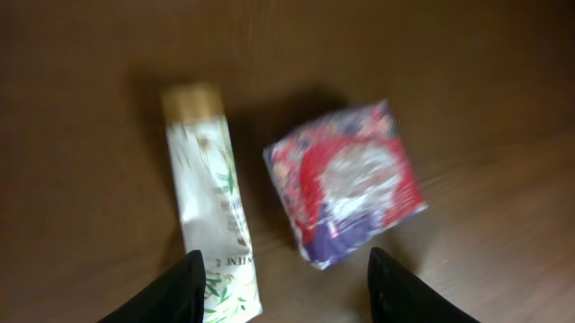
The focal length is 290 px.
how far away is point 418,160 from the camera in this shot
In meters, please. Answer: Around 0.36 meters.
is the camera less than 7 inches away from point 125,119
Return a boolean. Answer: false
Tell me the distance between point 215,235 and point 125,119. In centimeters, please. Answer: approx 12 centimeters
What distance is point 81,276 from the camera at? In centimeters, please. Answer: Roughly 23 centimeters from the viewpoint.
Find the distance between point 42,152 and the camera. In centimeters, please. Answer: The camera is 22 centimeters from point 42,152.
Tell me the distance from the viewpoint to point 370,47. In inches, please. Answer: 13 inches from the camera.
